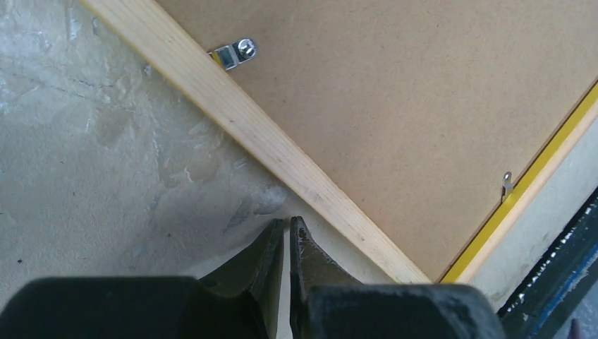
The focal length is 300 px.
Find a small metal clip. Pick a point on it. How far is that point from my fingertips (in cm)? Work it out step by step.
Where the fingertips would meet: at (287, 223), depth ≈ 14.8 cm
Small metal clip: at (507, 185), depth ≈ 21.0 cm
Ahead = object depth - fingertip depth = 21.0 - 14.8 = 6.2 cm
Right of the fingertips ≈ 15.0 cm
Down from the fingertips ≈ -1.6 cm
Total distance = √(ahead² + right² + down²) = √(6.2² + 15.0² + (-1.6)²) = 16.3 cm
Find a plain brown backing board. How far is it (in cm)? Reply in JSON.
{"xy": [420, 92], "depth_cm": 15.6}
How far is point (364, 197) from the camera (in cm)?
16.1
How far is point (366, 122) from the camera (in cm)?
14.8
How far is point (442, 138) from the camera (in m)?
0.172
